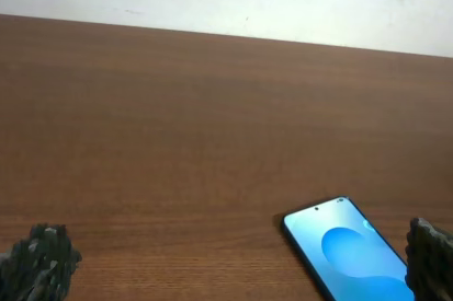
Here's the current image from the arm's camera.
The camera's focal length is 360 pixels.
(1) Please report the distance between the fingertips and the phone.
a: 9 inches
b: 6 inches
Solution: a: 9 inches
